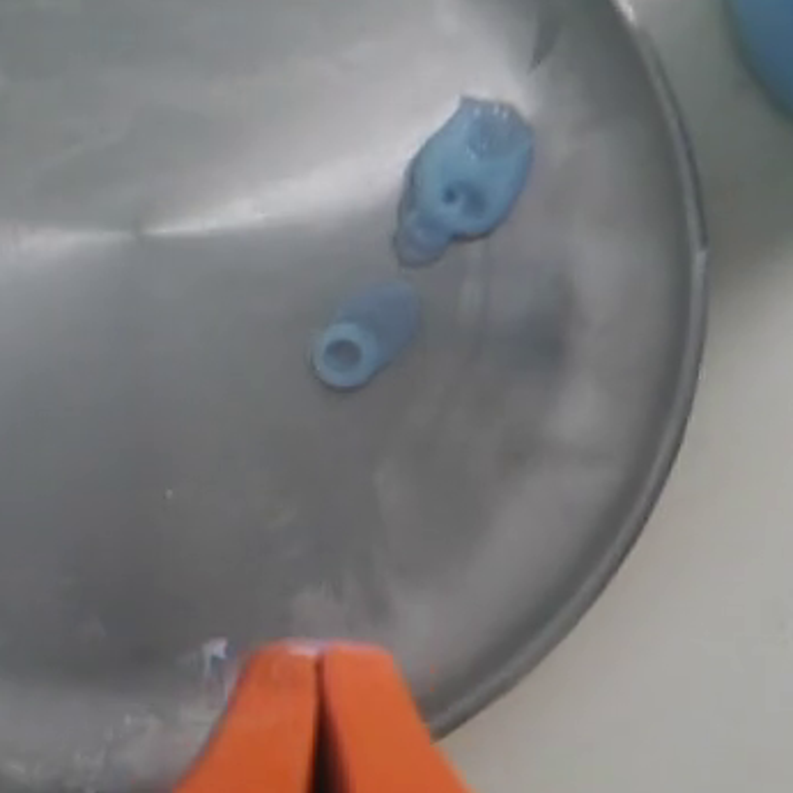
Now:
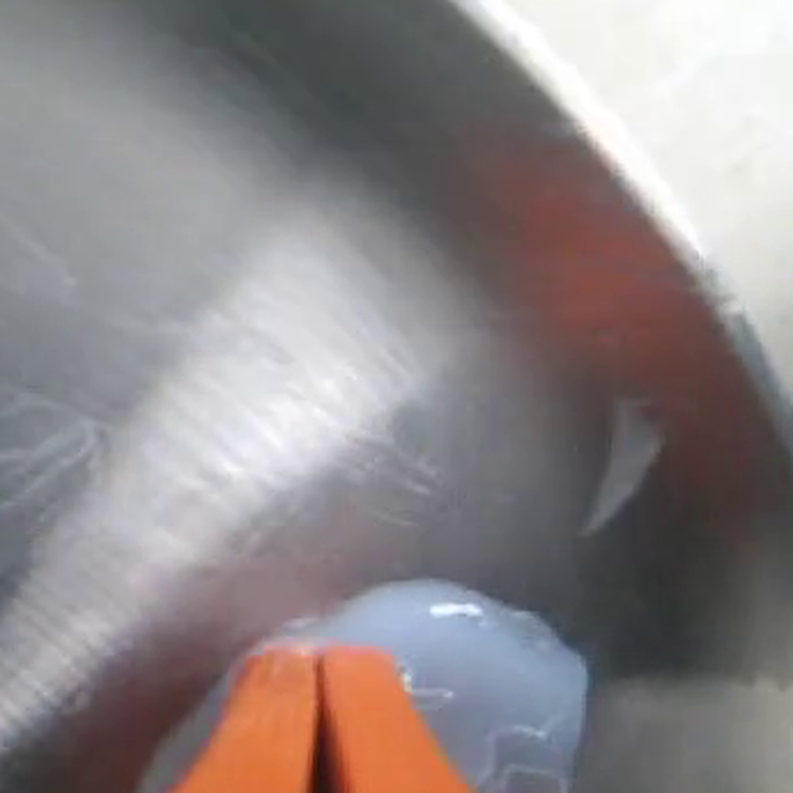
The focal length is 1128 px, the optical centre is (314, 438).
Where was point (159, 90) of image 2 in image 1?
out of view
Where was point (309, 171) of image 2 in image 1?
out of view
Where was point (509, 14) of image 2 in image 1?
out of view
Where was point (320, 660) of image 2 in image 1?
on the gripper
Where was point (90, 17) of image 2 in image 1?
out of view
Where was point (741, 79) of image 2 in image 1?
out of view
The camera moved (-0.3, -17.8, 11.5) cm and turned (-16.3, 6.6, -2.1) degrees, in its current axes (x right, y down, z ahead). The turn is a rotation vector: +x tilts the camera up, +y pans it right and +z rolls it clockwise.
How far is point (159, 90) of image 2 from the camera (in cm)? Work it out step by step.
In image 1: out of view, so can't triangulate
Estimated depth ≈ 11.5 cm
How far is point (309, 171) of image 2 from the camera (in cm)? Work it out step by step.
In image 1: out of view, so can't triangulate
Estimated depth ≈ 11.9 cm
